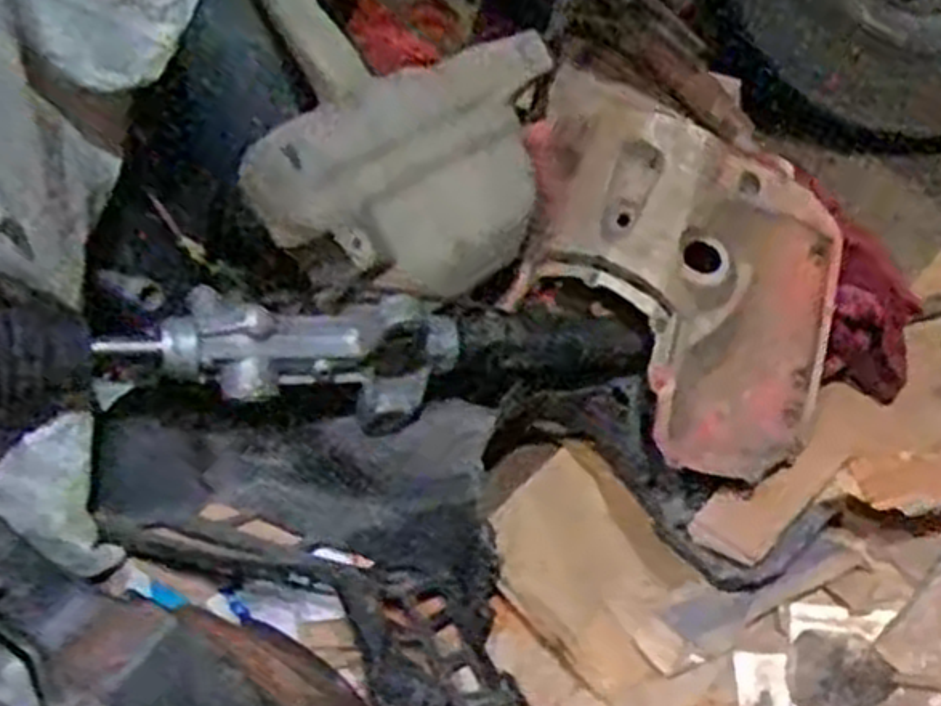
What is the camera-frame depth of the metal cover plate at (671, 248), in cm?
107.4
